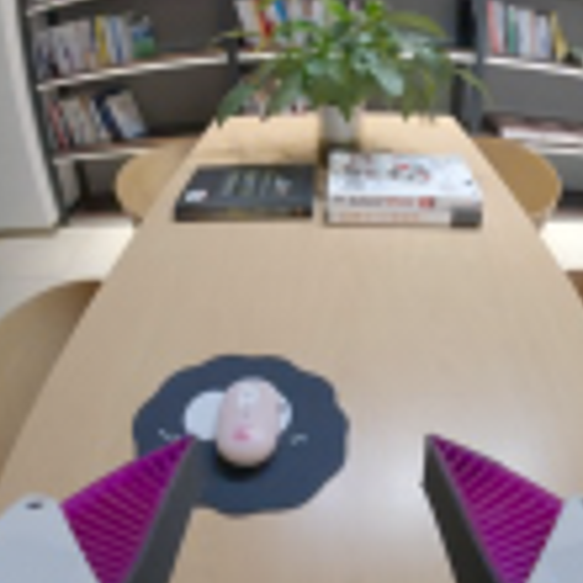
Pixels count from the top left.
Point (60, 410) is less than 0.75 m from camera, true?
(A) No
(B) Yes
B
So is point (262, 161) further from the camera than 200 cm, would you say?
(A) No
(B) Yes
A
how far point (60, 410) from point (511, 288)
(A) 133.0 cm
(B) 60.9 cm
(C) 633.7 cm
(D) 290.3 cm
B
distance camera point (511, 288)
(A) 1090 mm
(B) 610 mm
B
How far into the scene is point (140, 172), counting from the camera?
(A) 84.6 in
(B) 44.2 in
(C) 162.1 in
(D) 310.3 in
B
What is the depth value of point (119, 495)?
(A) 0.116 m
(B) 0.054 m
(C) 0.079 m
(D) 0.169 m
A
